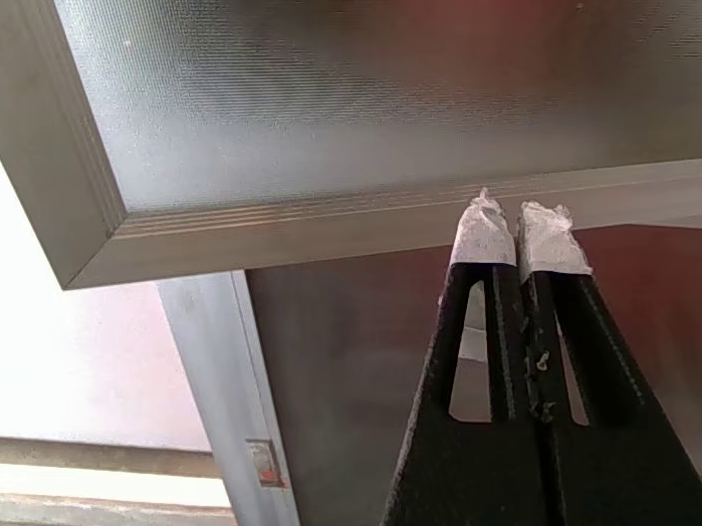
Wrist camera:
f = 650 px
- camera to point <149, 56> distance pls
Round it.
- About 0.23m.
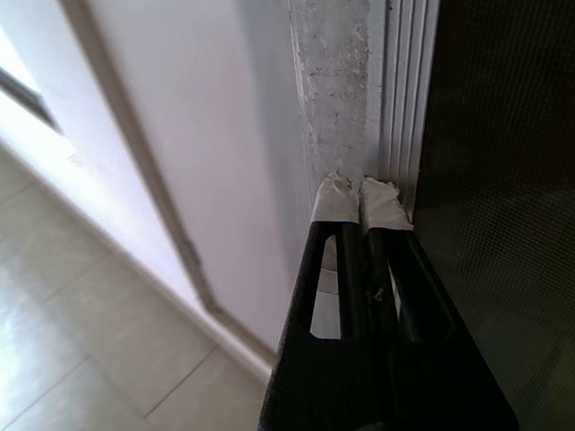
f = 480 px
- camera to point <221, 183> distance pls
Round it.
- About 0.73m.
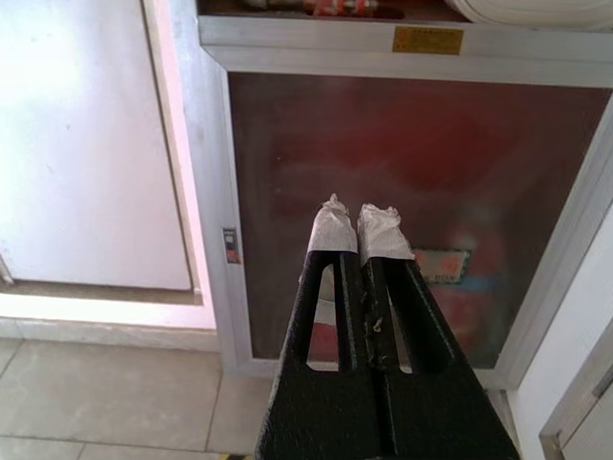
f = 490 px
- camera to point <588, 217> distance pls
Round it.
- About 0.81m.
